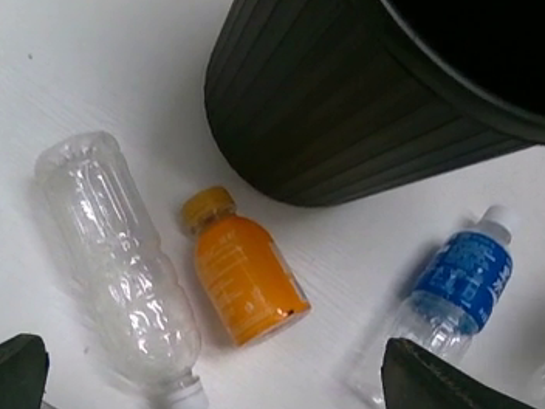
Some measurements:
In Hebrew reading order, which of the white cap near (185, 403) or the blue label near (466, 274) would be read last?
=> The white cap
If the blue label near (466, 274) switched sides relative to the gripper, would it end up on the camera's right?
=> No
Hooking the white cap near (185, 403) and towing it rightward across the picture would take it which way, toward the centre or away from the centre?
=> Toward the centre
Which way should the camera turn, left or right, for the black bin near (404, 44) to leave the frame before whatever is at the centre of the current view does?
=> Left
